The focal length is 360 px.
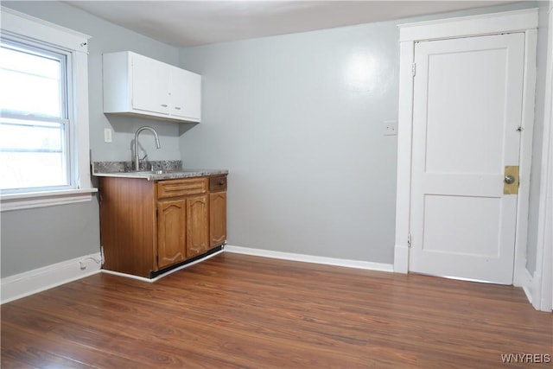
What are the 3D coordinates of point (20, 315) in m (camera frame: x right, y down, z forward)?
(-1.63, 0.83, 2.29)

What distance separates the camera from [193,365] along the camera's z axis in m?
1.78

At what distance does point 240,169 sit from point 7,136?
6.61 ft

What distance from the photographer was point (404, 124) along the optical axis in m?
3.13

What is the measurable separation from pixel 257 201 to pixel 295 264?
0.77 metres

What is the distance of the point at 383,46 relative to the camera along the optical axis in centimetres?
319

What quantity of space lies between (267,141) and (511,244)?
2.33 m

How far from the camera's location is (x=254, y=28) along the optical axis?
134 inches

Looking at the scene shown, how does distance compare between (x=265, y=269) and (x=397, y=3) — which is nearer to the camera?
(x=397, y=3)

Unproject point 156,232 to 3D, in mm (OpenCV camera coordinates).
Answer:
(-989, 393, 2982)

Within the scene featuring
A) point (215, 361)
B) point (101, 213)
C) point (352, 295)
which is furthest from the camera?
point (101, 213)

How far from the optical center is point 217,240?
3.78m

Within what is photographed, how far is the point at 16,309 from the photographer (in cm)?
238

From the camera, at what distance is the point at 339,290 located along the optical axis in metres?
2.79

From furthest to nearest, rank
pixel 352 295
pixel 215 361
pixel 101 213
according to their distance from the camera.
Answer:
pixel 101 213 > pixel 352 295 > pixel 215 361

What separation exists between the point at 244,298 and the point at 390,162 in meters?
1.71

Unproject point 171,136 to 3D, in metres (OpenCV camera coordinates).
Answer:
(-1.18, -0.53, 4.05)

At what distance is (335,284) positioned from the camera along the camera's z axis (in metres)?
2.93

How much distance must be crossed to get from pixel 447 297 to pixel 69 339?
98.3 inches

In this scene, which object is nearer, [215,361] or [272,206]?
[215,361]

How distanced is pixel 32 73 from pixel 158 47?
1.38 meters

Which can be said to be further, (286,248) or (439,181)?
(286,248)

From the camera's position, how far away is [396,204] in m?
3.21
